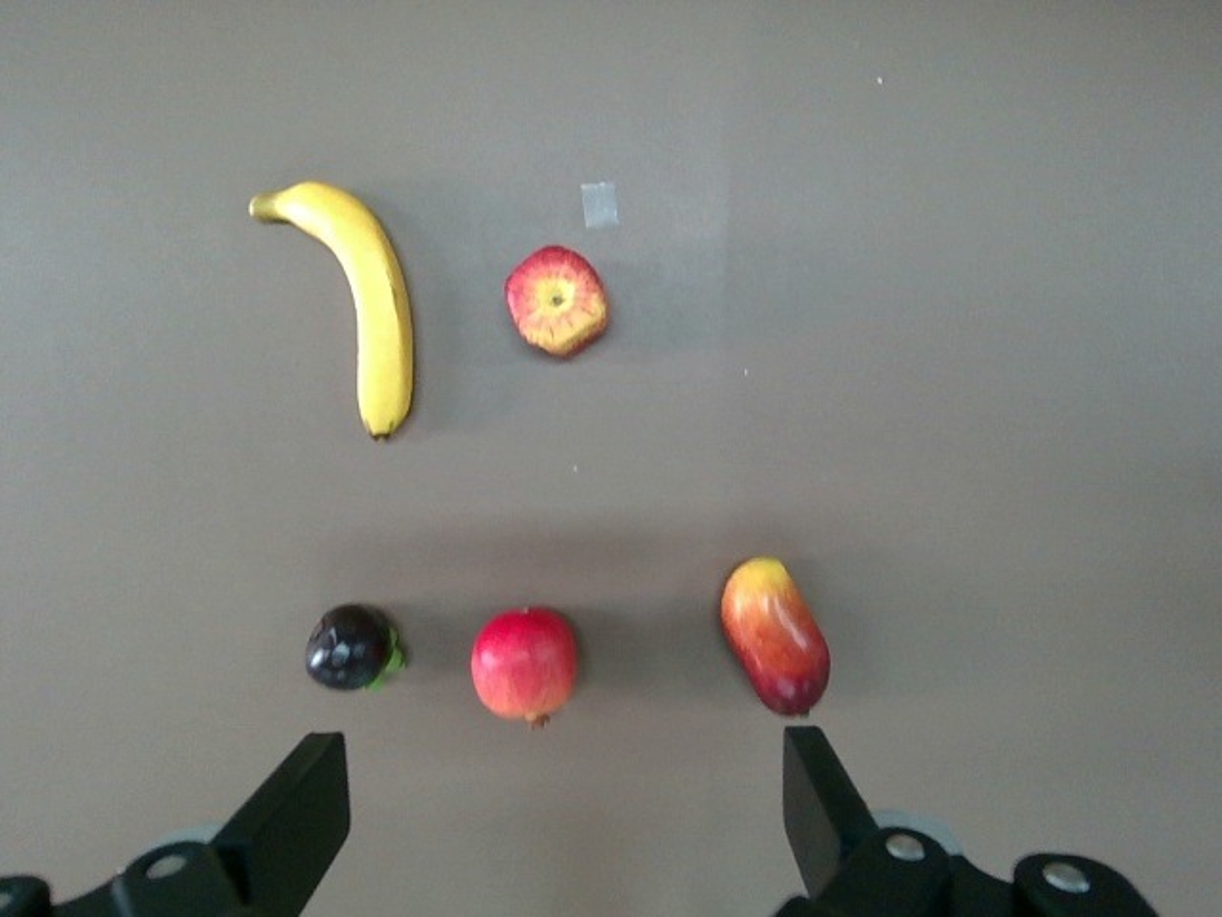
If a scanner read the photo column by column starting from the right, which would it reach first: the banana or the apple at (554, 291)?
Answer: The apple.
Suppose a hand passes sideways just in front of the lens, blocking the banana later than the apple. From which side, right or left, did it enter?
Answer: Right.
